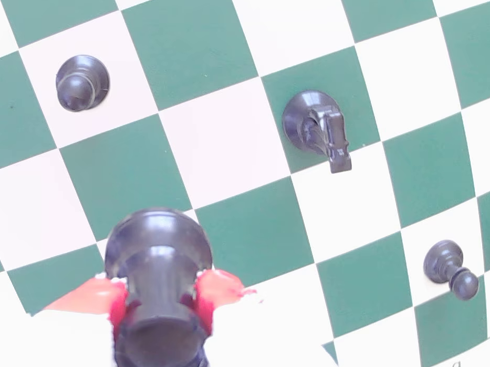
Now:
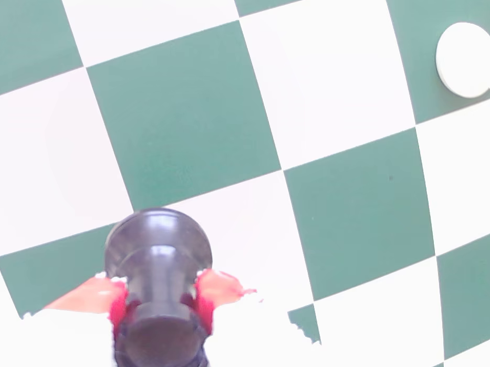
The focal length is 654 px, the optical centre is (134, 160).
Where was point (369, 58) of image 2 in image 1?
out of view
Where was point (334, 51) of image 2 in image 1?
out of view
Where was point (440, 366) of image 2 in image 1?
[354, 53]
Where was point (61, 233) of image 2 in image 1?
out of view
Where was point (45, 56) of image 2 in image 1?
out of view
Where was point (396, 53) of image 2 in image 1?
out of view
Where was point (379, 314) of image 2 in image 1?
out of view
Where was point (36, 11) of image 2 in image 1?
out of view
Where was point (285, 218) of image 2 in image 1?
out of view
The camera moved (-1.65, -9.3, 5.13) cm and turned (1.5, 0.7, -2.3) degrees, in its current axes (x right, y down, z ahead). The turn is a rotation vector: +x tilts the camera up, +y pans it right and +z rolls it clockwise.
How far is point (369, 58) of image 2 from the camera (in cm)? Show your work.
Same point in image 1: out of view, so can't triangulate
Depth ≈ 14.8 cm
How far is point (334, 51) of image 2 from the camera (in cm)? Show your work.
Same point in image 1: out of view, so can't triangulate
Depth ≈ 14.7 cm
